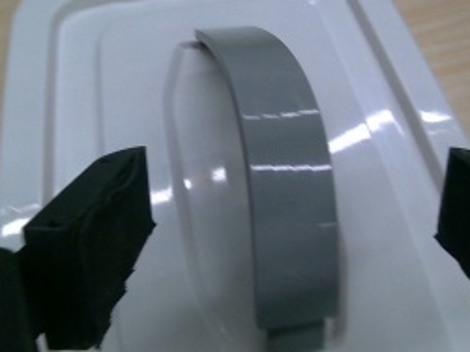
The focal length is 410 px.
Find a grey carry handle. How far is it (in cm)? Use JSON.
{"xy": [283, 133], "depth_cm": 11.4}
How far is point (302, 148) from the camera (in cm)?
11.3
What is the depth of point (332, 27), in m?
0.191
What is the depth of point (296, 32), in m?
0.188
